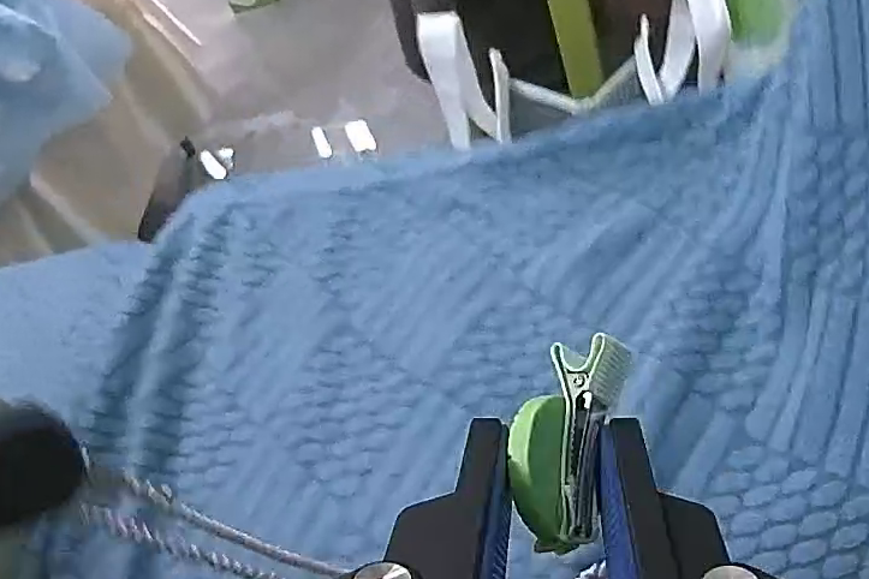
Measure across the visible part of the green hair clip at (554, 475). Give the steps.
True span ≈ 3.4 cm
Endpoints: (540, 549), (578, 353)
Apparent span = √((578 − 540)² + (549 − 353)²) = 200 px
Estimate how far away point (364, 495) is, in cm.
27.5
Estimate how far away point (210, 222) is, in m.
0.383
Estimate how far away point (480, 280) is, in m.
0.331
